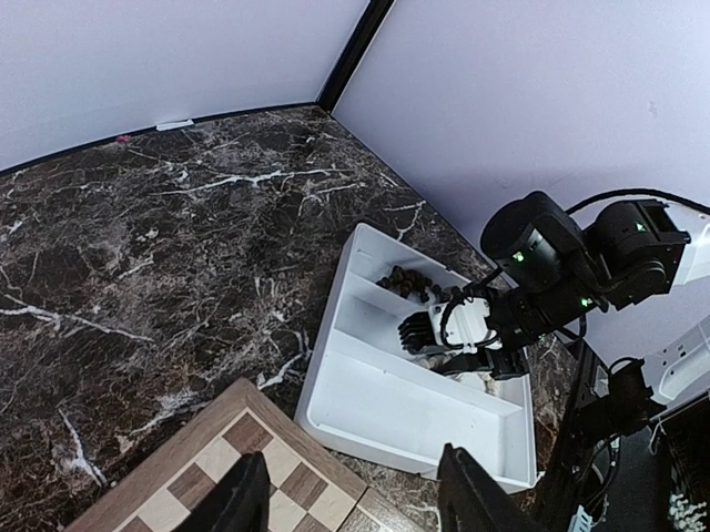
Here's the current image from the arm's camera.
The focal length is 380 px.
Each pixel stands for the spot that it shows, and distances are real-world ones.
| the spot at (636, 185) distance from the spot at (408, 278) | 423 mm. |
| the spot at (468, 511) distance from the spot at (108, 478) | 279 mm. |
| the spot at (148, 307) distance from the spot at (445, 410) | 331 mm. |
